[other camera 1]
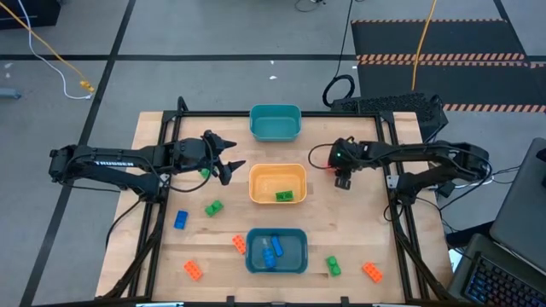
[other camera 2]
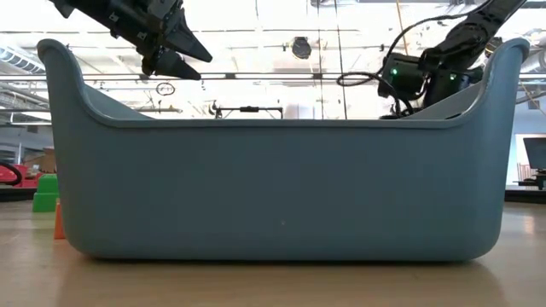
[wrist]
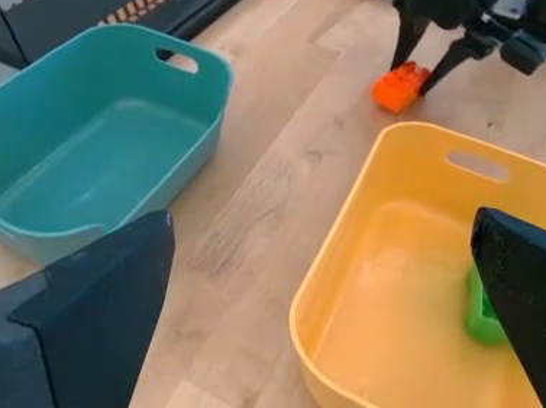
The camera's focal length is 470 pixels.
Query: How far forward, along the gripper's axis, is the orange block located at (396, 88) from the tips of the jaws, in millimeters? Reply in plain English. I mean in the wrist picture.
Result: 356mm or so.
